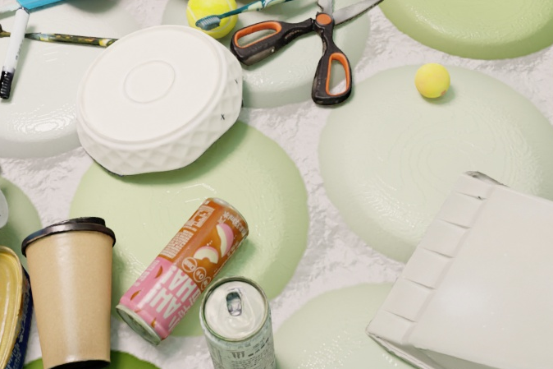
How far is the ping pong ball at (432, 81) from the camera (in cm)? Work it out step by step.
Endpoints: (432, 62), (432, 99)
Physical span ≈ 4.3 cm
Span in the image = 99 − 62 = 37 px
Focal length ≈ 750 px
Depth = focal length × physical span / span in the image = 750 × 4.3 / 37 = 87.2 cm
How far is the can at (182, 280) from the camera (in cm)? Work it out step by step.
Endpoints: (236, 209), (133, 330)
Physical span ≈ 15.7 cm
Span in the image = √((236 − 133)² + (330 − 209)²) = 159 px
Depth = focal length × physical span / span in the image = 750 × 15.7 / 159 = 74.1 cm
